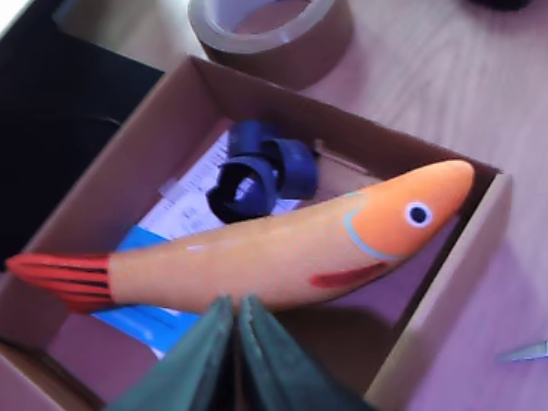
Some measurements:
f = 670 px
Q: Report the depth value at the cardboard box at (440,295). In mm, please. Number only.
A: 297
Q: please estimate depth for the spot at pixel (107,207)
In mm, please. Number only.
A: 400
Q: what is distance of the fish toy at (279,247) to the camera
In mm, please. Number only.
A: 340
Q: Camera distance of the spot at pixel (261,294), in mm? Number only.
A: 348
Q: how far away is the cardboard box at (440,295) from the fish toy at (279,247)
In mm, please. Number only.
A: 82
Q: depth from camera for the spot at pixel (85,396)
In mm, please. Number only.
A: 383
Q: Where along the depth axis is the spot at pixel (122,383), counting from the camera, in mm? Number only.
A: 385
